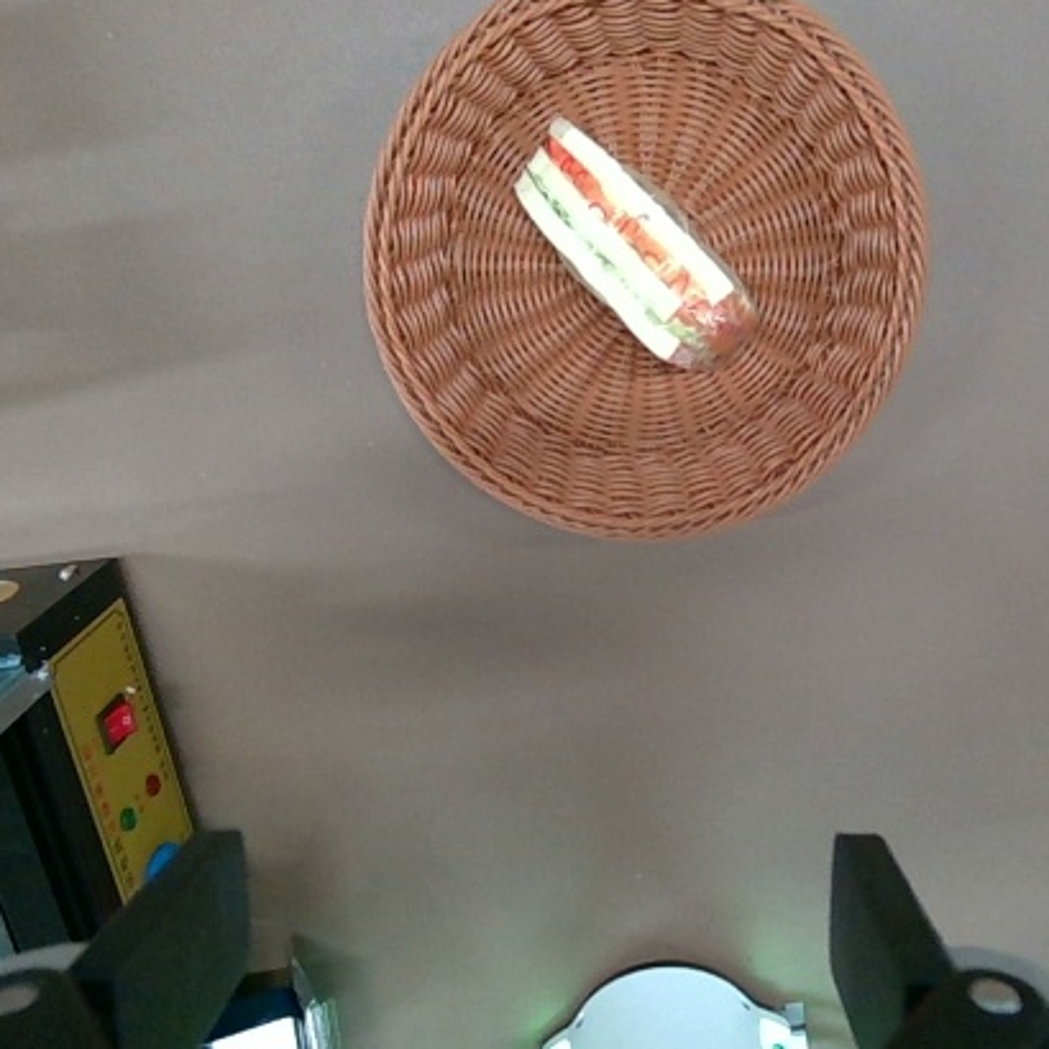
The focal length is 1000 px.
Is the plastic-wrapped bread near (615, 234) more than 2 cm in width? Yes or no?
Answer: Yes.
